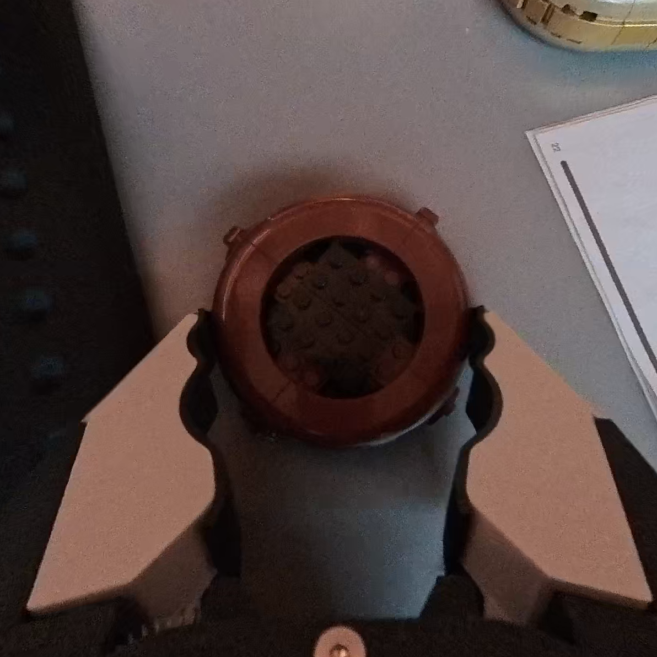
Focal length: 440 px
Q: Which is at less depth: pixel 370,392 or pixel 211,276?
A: pixel 370,392
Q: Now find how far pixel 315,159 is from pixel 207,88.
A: around 52 millimeters
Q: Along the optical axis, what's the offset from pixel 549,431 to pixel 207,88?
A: around 97 millimeters
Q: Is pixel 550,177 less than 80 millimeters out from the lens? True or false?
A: false
